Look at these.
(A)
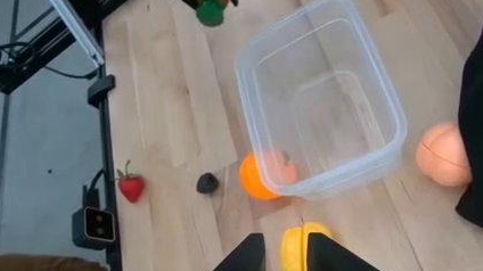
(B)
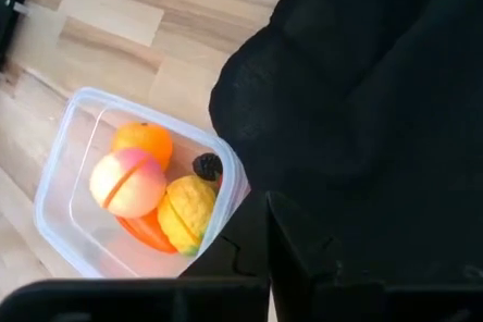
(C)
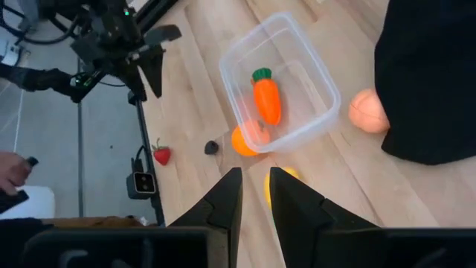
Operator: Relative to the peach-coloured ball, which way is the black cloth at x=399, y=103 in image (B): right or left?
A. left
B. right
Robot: B. right
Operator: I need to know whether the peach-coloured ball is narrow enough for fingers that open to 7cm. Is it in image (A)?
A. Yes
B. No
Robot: A. Yes
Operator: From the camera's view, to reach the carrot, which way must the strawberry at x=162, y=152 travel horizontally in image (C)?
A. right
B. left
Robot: A. right
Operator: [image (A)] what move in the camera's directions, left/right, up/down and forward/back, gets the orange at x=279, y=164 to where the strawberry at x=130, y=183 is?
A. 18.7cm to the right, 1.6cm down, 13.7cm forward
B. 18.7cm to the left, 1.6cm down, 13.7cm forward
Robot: B. 18.7cm to the left, 1.6cm down, 13.7cm forward
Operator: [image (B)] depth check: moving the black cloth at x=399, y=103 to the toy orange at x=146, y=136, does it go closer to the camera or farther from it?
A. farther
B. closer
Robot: A. farther
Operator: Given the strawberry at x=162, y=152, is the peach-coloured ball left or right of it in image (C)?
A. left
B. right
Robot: B. right
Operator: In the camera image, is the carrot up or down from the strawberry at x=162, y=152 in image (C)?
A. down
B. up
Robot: B. up
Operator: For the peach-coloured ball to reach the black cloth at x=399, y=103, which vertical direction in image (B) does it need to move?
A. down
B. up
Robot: B. up
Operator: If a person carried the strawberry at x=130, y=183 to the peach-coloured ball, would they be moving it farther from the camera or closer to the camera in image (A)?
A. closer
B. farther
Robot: A. closer
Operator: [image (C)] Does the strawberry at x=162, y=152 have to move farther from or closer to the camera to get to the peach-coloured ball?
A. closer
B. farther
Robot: A. closer
